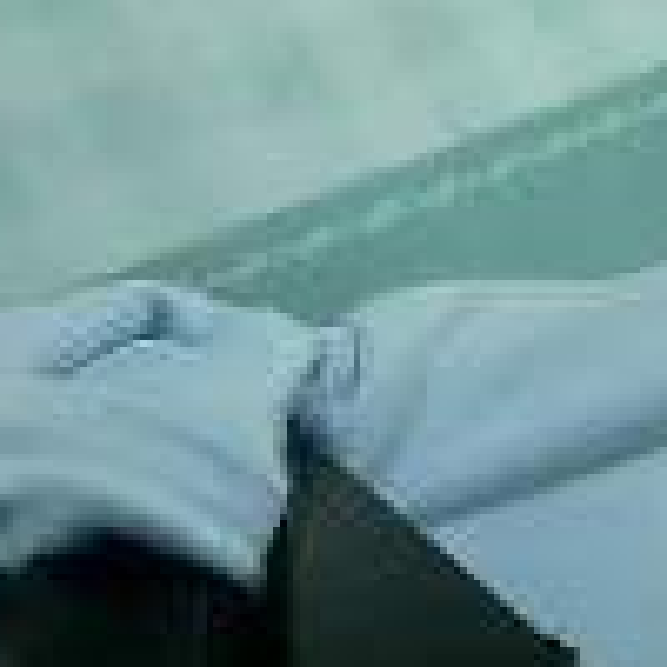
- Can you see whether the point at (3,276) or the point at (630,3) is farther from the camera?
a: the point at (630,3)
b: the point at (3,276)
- a
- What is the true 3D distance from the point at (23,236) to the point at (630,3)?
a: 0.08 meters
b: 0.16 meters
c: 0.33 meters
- c
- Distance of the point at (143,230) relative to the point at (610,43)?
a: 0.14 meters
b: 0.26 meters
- b
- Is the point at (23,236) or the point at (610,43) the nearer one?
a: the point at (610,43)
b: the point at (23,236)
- b
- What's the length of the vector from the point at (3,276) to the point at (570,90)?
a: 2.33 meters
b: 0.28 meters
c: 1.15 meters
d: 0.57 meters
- b
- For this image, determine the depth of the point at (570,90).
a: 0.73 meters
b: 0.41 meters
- a
